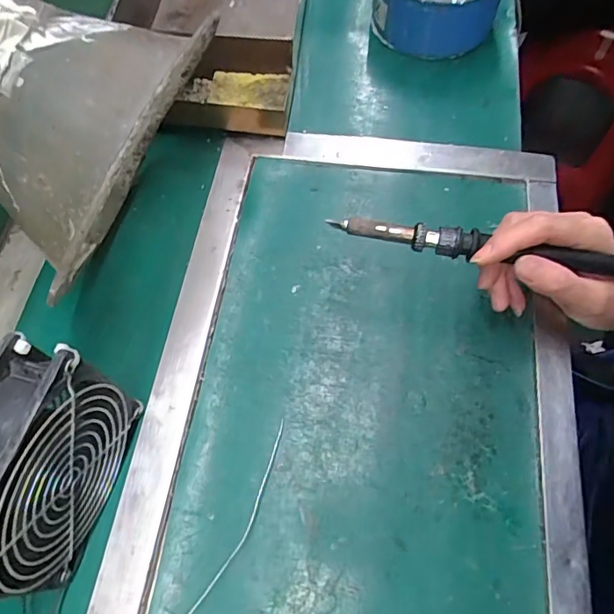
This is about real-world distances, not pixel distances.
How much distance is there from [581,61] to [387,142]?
78.9 centimetres

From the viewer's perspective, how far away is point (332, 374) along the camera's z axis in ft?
1.229

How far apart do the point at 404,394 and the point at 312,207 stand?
0.589ft

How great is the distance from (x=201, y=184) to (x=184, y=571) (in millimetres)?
311

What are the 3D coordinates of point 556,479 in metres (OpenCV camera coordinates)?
(0.163, 0.113, 0.336)

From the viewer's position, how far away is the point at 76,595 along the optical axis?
12.43 inches

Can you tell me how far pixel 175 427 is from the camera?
35.4 centimetres

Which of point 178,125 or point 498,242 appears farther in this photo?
point 178,125

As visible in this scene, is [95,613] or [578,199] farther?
[578,199]

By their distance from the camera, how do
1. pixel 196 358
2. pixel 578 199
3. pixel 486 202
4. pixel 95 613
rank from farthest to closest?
pixel 578 199
pixel 486 202
pixel 196 358
pixel 95 613

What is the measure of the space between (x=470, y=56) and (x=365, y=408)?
1.246ft

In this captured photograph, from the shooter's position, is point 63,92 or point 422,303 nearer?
point 63,92

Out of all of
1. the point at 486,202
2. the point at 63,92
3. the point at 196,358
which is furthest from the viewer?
the point at 486,202

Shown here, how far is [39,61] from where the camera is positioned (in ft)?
0.862

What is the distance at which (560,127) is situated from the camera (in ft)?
4.469

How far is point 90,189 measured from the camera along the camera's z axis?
0.263m

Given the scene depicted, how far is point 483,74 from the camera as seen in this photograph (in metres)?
0.491

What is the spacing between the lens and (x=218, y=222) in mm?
433

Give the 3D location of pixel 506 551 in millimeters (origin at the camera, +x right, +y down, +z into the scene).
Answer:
(125, 153, 321)

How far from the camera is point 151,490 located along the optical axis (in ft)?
1.104

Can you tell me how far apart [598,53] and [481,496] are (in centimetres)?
102.1

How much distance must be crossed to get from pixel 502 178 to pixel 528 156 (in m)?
0.031

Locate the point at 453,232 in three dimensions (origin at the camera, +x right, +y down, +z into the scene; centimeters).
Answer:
(9.7, -4.9, 33.4)
